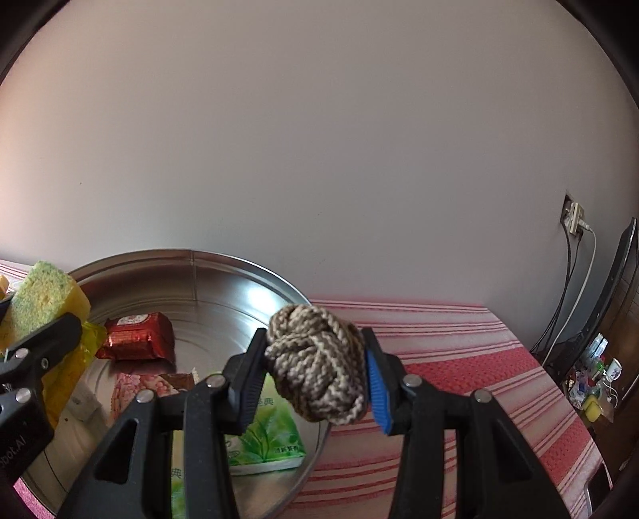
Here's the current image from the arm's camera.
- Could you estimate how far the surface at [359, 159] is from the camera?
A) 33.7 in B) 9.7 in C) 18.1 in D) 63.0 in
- B
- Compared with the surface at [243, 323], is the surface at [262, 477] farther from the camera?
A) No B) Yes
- A
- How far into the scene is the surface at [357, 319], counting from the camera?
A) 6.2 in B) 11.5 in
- B
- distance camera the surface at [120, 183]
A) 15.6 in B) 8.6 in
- B
